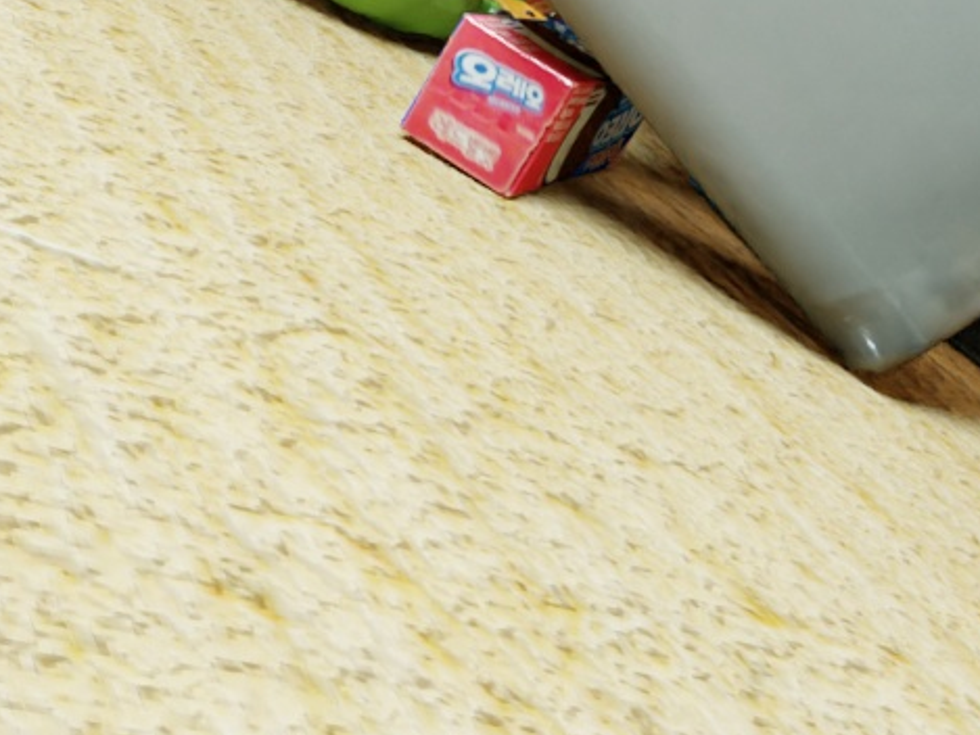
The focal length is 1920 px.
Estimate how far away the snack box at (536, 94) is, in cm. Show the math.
Opposite edges: (444, 45), (621, 155)
Actual size ~ 9.2 cm
Size in pixels = sqrt((621 - 444)**2 + (155 - 45)**2) = 208 px
Distance from the camera = focal length * actual size / size in pixels = 1920 * 9.2 / 208 = 84.9 cm
